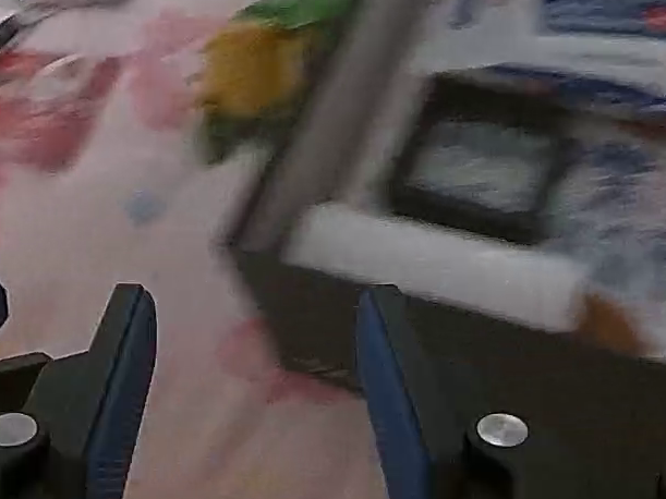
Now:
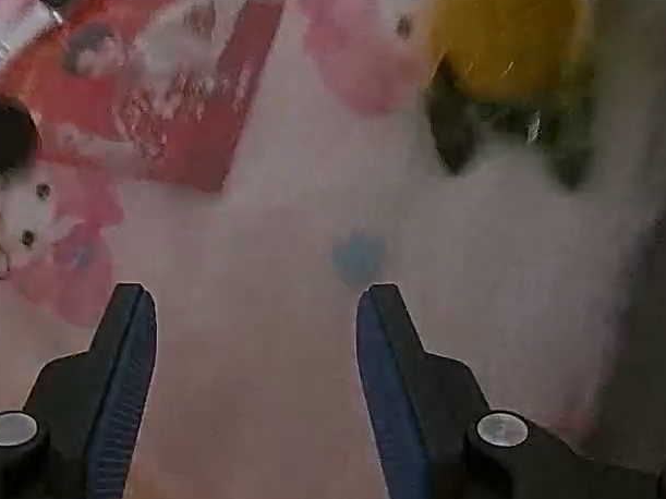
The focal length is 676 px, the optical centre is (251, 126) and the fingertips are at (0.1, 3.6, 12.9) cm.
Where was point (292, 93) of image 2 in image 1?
[120, 113]
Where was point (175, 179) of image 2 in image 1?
[40, 163]
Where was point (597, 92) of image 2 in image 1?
[303, 108]
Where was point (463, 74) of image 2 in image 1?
[216, 101]
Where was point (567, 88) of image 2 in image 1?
[282, 107]
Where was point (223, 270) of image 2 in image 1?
[59, 216]
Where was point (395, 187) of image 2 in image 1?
[174, 170]
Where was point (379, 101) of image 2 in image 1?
[174, 119]
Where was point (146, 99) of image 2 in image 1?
[30, 117]
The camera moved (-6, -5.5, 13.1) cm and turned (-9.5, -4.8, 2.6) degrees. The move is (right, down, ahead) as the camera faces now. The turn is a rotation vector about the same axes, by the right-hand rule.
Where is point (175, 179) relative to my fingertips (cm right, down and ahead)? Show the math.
Same point in image 1: (40, 163)
Lens distortion: small
With the camera's turn undone = (40, 163) rotated by (9.5, 4.8, -2.6) degrees = (99, 59)
Disparity in y = 59 - 179 = -120 px
Pixels from centre = 59 - 126 = -67 px
Depth = (focal length * move down - pixels from centre * move ahead) / disparity = (676 * (-5.5) - (-67) * 13.1) / (-120) = (-3718 - (-877.7)) / (-120) = -2840.3 / (-120) = 23.7 cm
Right of the camera = (x - centre x) * depth / focal length = (175 - 251) * 23.7 / 676 = -2.7 cm
Down from the camera = (y - centre y) * depth / focal length = (179 - 126) * 23.7 / 676 = 1.9 cm
From the fingertips = (right, down, depth) - fingertips = (-2.7, 1.9, 23.7) - (0.1, 3.6, 12.9) = (-2.8, -1.7, 10.8) cm
Between the fingers? no
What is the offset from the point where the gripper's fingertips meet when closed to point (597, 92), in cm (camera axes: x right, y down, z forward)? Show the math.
Same point in image 1: (303, 108)
Lens distortion: too large to triangulate
Depth by eye ~ 21.2 cm
Right of the camera ~ 12.0 cm
Down from the camera ~ -1.2 cm
From the fingertips = (right, down, depth) - fingertips = (12.0, -1.2, 21.2) - (0.1, 3.6, 12.9) = (11.9, -4.8, 8.3) cm
Between the fingers? no
